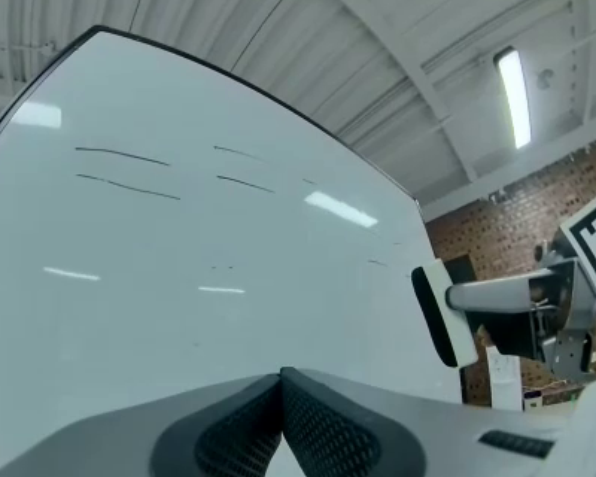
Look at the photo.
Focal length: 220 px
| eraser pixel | (437,315) |
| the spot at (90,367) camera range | 122 millimetres |
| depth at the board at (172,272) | 206 millimetres |
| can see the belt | no |
